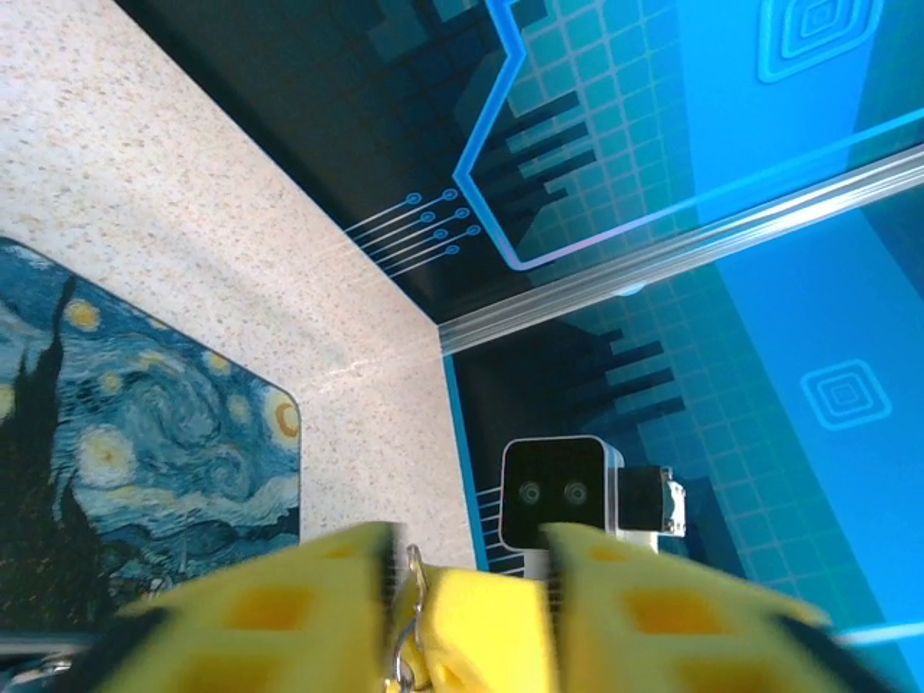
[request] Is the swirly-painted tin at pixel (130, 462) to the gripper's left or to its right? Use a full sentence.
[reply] The swirly-painted tin at pixel (130, 462) is positioned to the gripper's left.
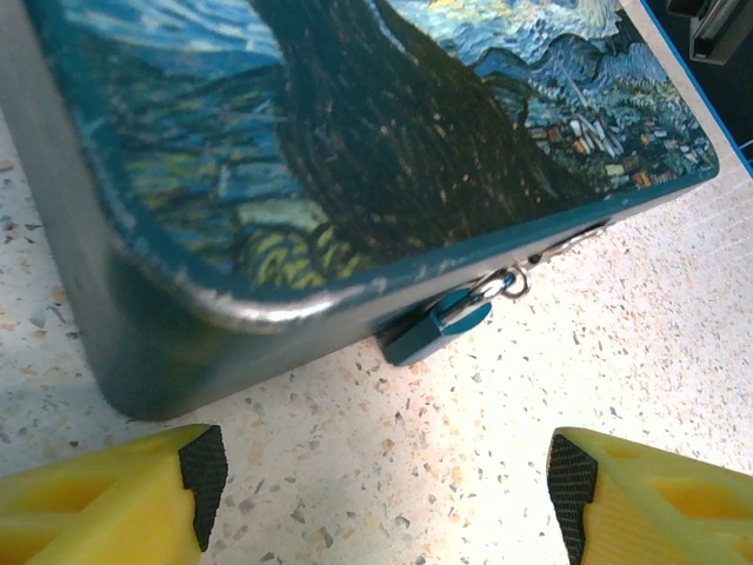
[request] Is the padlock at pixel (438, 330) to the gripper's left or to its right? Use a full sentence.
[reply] The padlock at pixel (438, 330) is positioned to the gripper's right.
